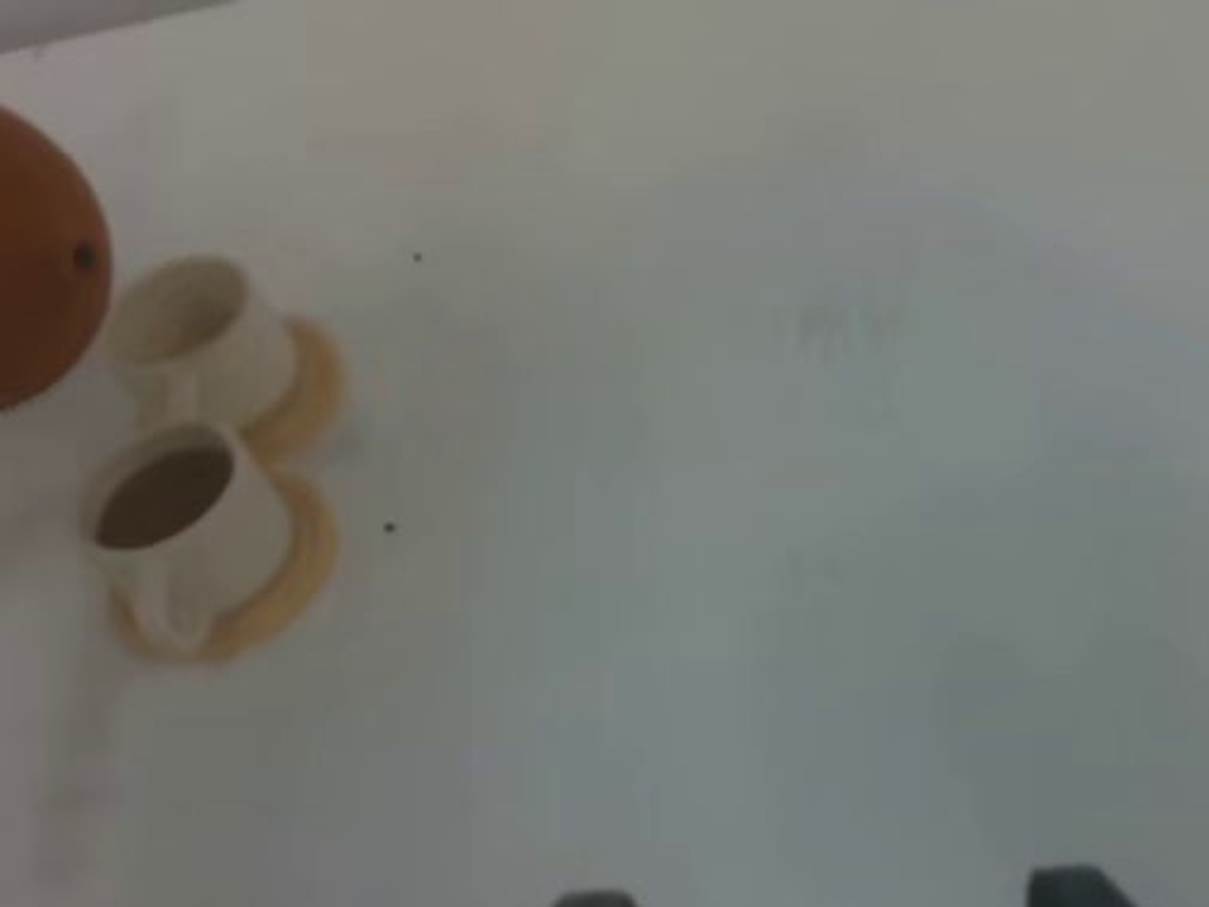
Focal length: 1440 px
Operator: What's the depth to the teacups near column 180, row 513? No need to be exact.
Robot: Around 48 centimeters.
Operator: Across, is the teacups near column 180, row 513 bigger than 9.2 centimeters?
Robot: No.
